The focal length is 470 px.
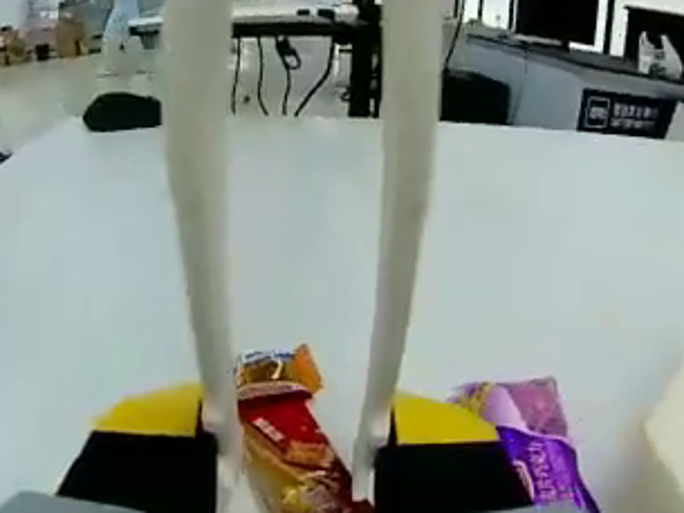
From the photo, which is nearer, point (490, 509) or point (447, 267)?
point (490, 509)

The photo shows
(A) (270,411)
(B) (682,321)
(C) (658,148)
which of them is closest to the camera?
(A) (270,411)

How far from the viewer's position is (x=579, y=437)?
0.16 meters

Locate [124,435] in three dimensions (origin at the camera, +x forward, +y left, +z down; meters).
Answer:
(0.082, 0.041, 0.037)

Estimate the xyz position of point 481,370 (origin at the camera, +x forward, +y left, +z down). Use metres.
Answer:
(0.193, -0.060, 0.050)

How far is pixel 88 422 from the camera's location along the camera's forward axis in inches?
5.74

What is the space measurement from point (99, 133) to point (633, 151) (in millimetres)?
665

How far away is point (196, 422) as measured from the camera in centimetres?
9.0

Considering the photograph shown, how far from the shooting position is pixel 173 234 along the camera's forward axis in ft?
0.89

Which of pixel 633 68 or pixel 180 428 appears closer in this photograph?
pixel 180 428

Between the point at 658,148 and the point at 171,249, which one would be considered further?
the point at 658,148

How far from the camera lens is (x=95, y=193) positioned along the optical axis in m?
0.31

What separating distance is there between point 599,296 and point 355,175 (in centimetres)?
21.3

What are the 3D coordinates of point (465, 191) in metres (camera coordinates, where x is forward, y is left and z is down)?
(0.369, -0.100, -0.050)

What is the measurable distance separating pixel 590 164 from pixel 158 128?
1.548 feet

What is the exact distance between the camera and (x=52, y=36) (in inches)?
164.98

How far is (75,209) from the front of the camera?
282mm

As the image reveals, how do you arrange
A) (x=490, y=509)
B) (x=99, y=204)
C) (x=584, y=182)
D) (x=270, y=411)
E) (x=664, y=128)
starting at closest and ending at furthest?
(x=490, y=509) < (x=270, y=411) < (x=99, y=204) < (x=584, y=182) < (x=664, y=128)

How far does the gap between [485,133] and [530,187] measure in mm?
173

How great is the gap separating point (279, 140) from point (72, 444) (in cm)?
36.2

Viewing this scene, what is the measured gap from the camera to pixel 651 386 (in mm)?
182

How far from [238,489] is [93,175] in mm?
291

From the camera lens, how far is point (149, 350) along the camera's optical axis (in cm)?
18.4
